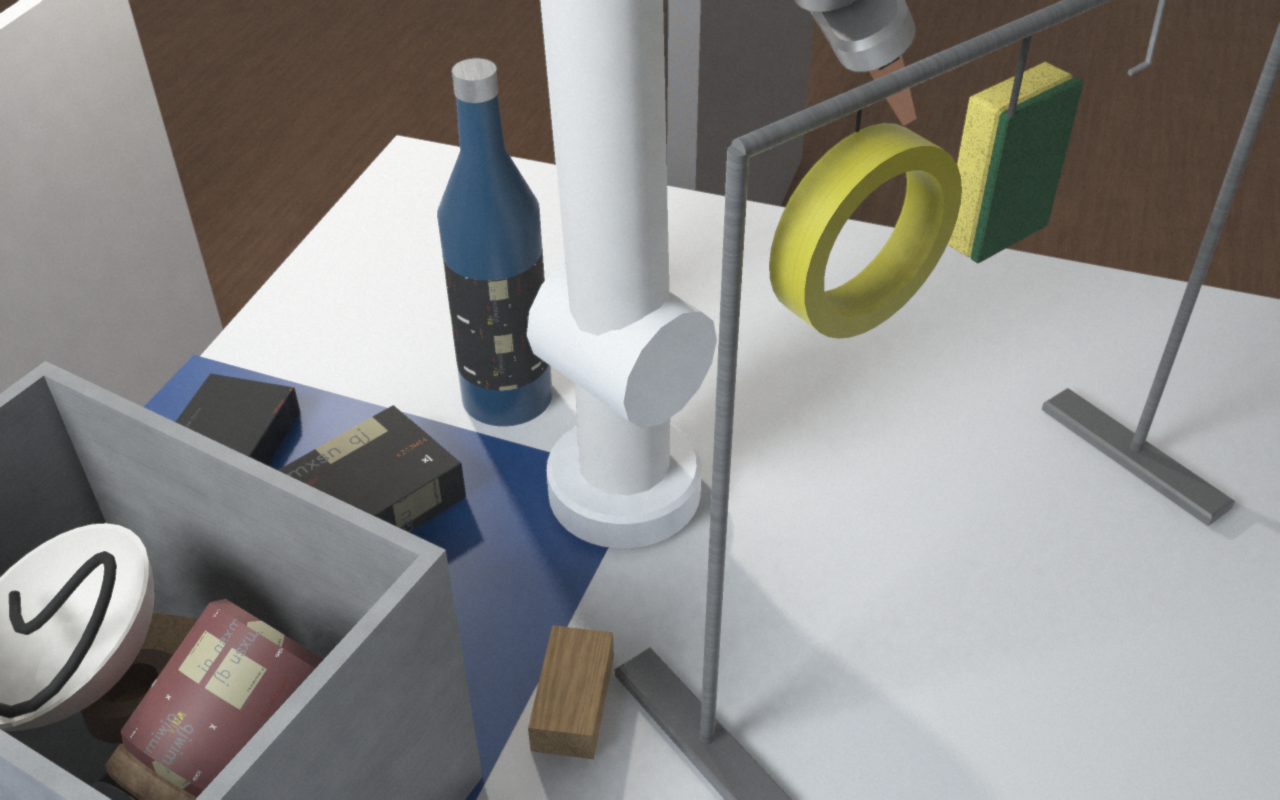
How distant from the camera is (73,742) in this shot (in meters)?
0.849

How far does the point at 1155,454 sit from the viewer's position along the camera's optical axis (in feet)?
3.357

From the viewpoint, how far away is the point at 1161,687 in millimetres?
880

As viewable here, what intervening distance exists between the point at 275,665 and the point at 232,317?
81.46 inches

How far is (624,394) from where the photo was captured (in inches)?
33.55

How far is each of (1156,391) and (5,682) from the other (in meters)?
0.801

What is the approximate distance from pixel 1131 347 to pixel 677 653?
513 mm

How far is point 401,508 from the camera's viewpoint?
961mm

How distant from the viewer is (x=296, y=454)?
41.13 inches

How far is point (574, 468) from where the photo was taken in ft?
3.225

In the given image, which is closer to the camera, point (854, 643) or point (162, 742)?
point (162, 742)

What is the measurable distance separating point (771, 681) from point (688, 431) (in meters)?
0.247

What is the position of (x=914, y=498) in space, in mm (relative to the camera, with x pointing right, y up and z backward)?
(211, -76, -1007)

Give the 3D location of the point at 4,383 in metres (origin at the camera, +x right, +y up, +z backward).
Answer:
(-0.658, 0.017, -1.357)

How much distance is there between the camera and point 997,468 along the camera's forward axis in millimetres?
1030

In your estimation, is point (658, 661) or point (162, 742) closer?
point (162, 742)

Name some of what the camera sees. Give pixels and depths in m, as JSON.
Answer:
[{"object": "sponge", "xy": [1013, 160], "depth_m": 0.677}]

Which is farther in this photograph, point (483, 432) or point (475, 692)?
point (483, 432)
